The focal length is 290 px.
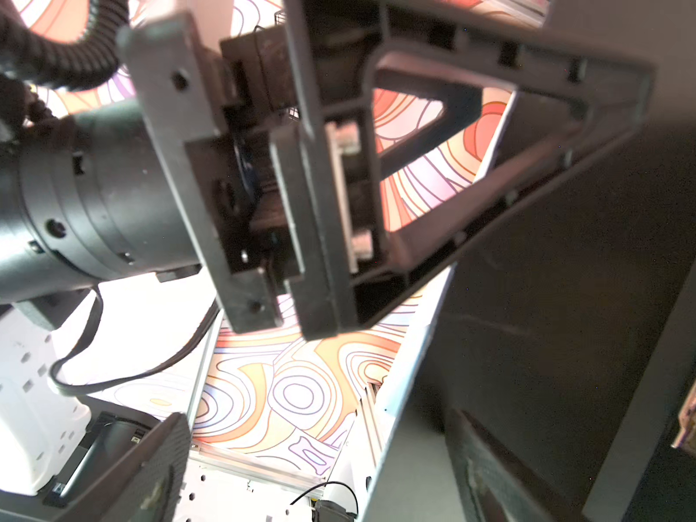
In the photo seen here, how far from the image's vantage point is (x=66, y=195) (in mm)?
83

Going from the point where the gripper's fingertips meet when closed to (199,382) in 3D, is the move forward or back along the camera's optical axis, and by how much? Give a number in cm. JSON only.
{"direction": "forward", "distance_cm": 53.1}

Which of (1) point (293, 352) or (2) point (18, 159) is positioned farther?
(1) point (293, 352)

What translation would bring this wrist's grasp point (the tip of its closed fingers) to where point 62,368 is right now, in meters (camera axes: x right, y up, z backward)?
(-0.201, -0.025, -0.100)

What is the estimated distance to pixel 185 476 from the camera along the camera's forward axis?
0.31 meters

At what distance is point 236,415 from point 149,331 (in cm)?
27.6

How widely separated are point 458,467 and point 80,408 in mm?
309

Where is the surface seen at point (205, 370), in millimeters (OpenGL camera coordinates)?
(-320, -228, -618)

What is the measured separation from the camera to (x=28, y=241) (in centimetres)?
8.7

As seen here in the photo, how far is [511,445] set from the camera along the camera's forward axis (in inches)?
4.37

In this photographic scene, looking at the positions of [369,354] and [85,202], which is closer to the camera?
[85,202]

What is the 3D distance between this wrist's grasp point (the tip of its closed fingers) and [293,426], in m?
0.70

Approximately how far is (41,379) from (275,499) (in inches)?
11.62

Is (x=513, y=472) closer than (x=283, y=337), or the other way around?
(x=513, y=472)

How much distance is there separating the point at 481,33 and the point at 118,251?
0.12 m

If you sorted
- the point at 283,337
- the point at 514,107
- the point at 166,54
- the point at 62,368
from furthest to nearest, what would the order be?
the point at 283,337 → the point at 62,368 → the point at 514,107 → the point at 166,54

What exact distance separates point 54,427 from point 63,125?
245 mm

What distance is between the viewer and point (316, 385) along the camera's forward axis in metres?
0.68

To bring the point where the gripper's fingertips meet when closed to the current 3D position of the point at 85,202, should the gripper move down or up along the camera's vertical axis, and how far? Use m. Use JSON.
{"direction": "up", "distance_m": 0.068}

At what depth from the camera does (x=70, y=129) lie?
0.09m

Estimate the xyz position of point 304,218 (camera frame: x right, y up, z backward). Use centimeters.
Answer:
(-1.1, 0.9, -6.8)

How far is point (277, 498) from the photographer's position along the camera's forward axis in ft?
1.19

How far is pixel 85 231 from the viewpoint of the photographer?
0.09m

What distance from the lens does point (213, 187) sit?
0.07 metres

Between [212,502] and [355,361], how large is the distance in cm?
40.0

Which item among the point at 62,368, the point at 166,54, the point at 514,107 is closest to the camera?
the point at 166,54

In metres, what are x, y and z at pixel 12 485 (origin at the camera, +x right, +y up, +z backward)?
(-0.270, -0.170, -0.205)
